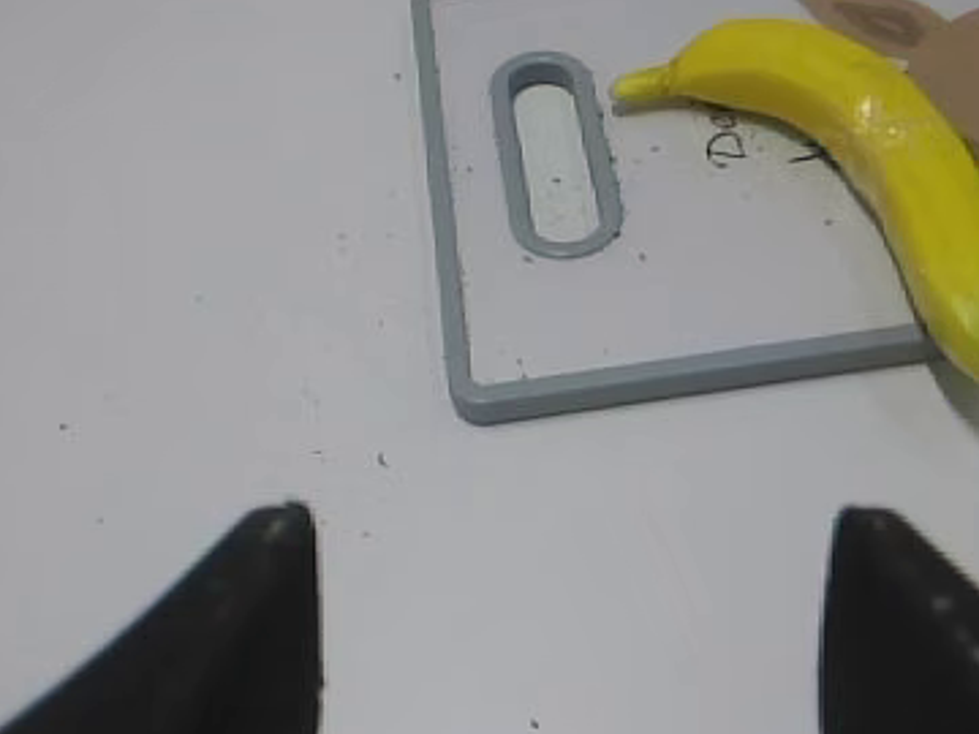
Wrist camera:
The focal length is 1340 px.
The board at pixel (648, 305) sideways from the fingers: how far in inches? Just the number. Count right as positive.
1.3
Does the TCP fall short of the board at pixel (648, 305) after 20 inches along its heading?
nope
